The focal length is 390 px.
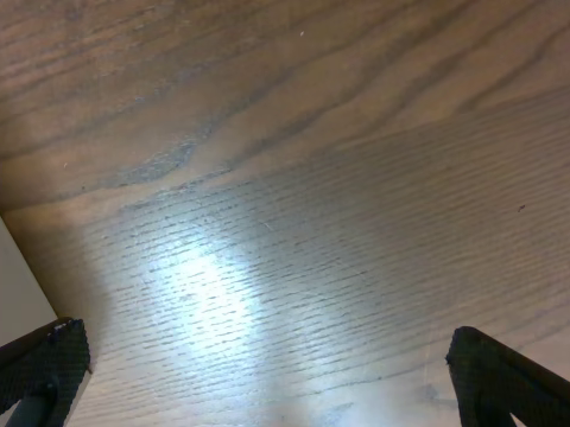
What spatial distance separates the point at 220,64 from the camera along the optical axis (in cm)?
18.8

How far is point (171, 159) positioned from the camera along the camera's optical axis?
0.204 meters

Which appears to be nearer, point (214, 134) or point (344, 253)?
point (214, 134)

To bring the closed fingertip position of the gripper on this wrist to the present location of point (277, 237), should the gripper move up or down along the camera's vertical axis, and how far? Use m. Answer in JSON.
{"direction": "up", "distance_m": 0.020}

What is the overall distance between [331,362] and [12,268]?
8.01 inches

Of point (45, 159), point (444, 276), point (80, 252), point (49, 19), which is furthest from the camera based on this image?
point (444, 276)

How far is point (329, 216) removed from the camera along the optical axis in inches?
8.73

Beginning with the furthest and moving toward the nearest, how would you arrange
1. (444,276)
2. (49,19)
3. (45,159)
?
(444,276) → (45,159) → (49,19)

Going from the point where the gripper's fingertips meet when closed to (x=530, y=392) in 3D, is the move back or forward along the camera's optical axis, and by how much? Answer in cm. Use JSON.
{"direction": "back", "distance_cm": 2.5}

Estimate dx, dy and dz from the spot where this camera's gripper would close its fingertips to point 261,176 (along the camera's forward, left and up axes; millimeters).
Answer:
(116, 8, 55)

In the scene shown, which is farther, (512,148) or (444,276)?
(444,276)

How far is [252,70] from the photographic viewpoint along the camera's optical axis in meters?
0.190

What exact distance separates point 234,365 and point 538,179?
0.216m

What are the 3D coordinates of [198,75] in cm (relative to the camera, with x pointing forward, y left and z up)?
(18.9, 4.3, 6.9)

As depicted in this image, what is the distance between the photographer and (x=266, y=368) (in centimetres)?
25.8

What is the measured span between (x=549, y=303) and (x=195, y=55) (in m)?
0.259

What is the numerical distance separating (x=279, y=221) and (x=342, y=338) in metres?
0.093

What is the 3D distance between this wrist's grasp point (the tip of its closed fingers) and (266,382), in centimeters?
18.7

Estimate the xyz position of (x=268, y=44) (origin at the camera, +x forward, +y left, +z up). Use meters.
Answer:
(0.186, 0.008, 0.082)

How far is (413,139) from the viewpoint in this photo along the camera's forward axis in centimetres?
20.8

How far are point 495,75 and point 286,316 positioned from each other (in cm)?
17.7

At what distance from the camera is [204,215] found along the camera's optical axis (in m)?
0.217

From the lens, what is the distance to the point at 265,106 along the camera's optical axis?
19.7 centimetres

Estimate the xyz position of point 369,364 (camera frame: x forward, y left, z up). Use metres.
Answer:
(0.262, -0.057, -0.102)

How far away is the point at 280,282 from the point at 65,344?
0.516 ft

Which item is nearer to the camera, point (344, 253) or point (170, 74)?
point (170, 74)

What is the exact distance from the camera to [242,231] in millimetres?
222
